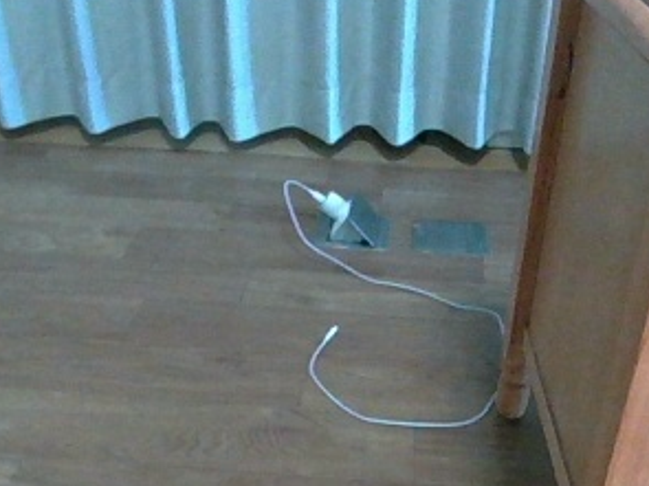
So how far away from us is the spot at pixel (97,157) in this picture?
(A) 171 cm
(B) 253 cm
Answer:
A
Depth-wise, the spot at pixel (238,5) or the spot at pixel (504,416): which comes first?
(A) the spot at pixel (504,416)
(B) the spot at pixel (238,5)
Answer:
A
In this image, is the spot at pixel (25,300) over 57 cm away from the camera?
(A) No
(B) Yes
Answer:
B
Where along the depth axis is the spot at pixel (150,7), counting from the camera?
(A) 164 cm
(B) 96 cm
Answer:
A
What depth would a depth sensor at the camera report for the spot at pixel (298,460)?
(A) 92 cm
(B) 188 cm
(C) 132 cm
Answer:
A
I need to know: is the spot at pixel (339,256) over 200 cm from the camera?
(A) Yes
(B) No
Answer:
B
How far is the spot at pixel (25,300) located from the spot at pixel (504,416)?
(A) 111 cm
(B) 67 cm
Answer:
B
